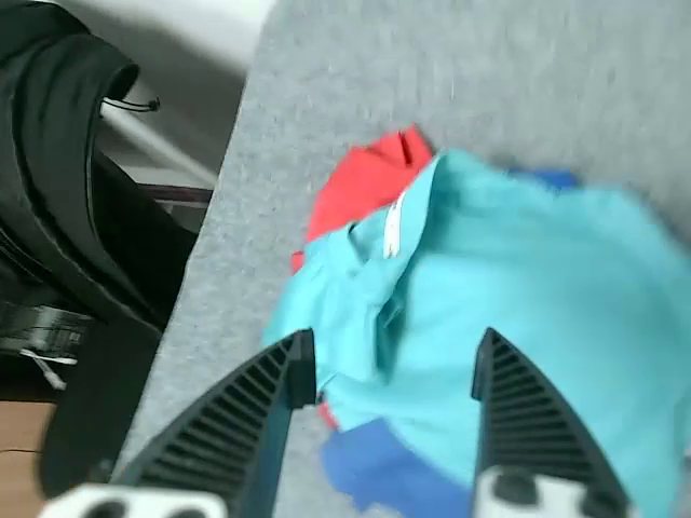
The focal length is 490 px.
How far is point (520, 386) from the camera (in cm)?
10.3
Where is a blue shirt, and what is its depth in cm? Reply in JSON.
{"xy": [367, 469], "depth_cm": 28.6}
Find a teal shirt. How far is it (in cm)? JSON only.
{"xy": [540, 292], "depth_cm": 22.8}
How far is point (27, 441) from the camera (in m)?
1.004
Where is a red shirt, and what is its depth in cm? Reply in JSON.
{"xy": [363, 183], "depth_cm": 36.1}
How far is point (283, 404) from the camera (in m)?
0.110
